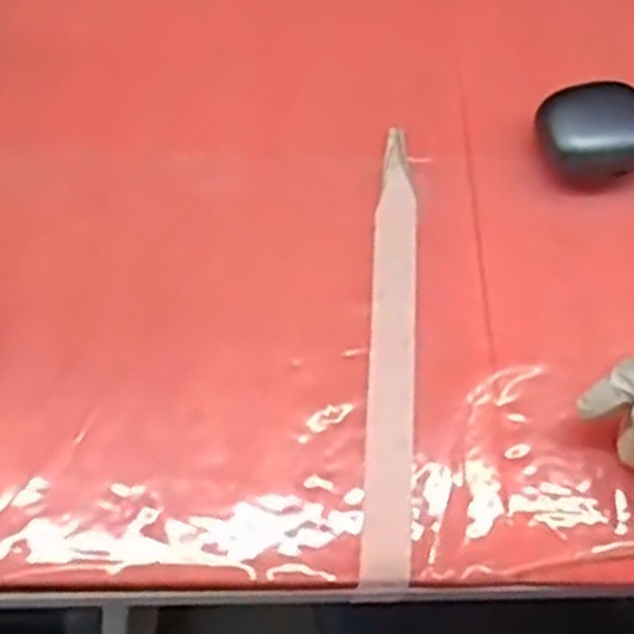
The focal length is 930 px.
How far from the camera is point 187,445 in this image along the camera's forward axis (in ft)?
1.29

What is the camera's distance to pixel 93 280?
16.57 inches

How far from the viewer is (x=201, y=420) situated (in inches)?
15.56

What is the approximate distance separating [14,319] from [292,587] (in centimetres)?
16.7

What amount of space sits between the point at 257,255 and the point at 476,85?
6.01 inches

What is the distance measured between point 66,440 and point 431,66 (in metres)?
0.26

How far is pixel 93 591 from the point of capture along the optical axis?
0.37m

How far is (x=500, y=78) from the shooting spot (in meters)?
0.48

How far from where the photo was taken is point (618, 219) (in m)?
0.44

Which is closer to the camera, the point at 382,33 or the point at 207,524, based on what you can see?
the point at 207,524

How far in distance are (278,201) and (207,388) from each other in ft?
0.32

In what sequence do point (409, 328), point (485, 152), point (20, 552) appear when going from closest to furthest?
1. point (20, 552)
2. point (409, 328)
3. point (485, 152)

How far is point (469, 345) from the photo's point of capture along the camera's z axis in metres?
0.41

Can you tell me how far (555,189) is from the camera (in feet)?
1.48

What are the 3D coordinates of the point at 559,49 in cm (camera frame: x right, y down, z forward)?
(12.7, -14.0, 47.6)

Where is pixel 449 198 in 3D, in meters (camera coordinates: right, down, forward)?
(0.065, -0.058, 0.452)

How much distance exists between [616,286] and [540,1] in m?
0.17

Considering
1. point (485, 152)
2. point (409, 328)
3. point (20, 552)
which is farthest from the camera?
point (485, 152)

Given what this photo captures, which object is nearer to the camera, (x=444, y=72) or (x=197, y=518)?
(x=197, y=518)

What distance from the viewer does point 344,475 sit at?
0.39 metres

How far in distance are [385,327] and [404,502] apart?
0.08m

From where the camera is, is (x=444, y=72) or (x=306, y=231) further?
(x=444, y=72)

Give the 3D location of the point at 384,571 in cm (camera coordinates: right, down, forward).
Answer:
(2.6, 9.8, 37.3)
